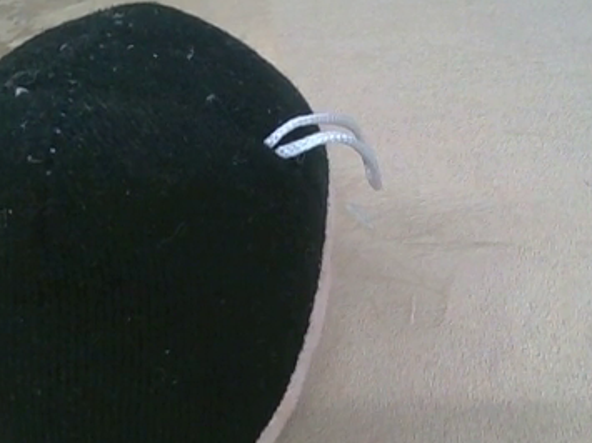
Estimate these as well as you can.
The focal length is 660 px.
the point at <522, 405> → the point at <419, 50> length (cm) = 16.0
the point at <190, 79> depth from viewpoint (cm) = 12.8
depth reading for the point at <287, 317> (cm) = 12.4
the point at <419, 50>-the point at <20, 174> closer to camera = point at <20, 174>
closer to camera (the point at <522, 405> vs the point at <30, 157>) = point at <30, 157>
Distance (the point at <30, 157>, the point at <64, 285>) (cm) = 2.3
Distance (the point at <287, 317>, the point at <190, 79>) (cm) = 4.9
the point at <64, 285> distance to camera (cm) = 11.4
